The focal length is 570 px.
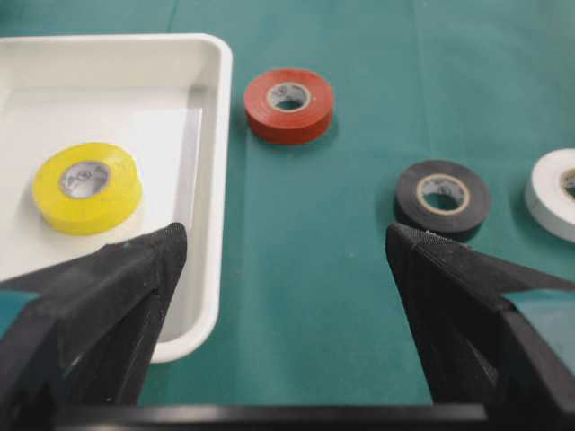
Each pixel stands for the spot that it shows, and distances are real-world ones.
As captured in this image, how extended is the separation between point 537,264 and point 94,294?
363 millimetres

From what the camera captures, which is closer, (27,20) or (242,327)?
(242,327)

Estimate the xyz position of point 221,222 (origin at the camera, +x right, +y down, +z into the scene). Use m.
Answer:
(-0.038, 0.007, 0.375)

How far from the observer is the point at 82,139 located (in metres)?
0.473

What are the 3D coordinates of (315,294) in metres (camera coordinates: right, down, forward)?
(0.025, 0.056, 0.387)

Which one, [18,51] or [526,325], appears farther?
[18,51]

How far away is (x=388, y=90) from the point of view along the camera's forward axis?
0.508m

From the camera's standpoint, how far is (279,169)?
454 mm

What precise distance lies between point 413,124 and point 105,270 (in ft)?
1.321

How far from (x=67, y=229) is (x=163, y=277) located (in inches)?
11.29

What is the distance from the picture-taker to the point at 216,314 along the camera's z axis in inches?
13.12

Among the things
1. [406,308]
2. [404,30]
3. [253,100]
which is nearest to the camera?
[406,308]

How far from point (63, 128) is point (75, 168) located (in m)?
0.071

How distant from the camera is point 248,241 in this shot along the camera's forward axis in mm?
412

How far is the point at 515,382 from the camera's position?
0.291 feet

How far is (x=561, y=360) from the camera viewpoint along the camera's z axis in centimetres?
8.8

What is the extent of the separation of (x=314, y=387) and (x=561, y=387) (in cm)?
27.4

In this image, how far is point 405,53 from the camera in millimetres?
537

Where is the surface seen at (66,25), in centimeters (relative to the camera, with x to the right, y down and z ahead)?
(-21.2, -18.6, 57.0)

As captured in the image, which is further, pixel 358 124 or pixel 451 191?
pixel 358 124

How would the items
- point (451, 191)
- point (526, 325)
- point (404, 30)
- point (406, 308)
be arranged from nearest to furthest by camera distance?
point (526, 325), point (406, 308), point (451, 191), point (404, 30)

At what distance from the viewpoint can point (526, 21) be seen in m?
0.568

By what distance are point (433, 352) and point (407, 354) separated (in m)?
0.241
